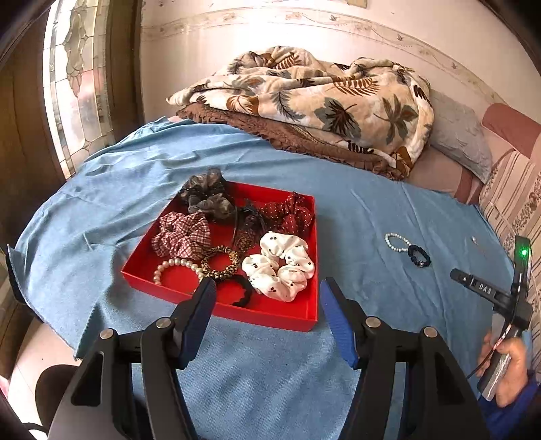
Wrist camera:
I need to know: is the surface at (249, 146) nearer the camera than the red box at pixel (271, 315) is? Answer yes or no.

no

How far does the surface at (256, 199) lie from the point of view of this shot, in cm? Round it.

38 centimeters or so.

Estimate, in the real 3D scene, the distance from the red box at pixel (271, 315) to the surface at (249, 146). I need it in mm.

Looks like 506 millimeters.

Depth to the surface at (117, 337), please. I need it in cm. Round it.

It's roughly 6 centimeters from the lens.

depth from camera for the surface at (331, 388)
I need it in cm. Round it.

I'd say 17 centimeters.

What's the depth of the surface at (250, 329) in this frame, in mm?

It's roughly 214 millimeters from the lens.

